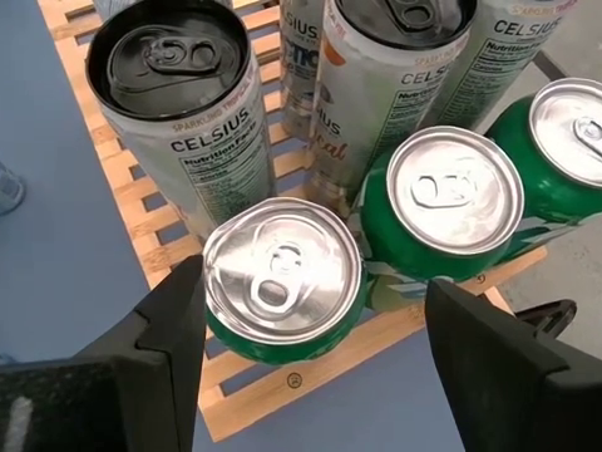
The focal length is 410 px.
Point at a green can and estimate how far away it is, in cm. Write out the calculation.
Position in the image: (575, 137)
Endpoints: (530, 97), (590, 219)
Apparent size = sqrt((590 - 530)^2 + (219 - 97)^2) = 136 px
Physical size ≈ 5.7 cm
Distance from the camera = focal length * physical size / apparent size = 410 * 5.7 / 136 = 17.2 cm
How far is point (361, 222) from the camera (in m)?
0.170
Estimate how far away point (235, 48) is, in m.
0.130
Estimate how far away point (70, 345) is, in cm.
39.5
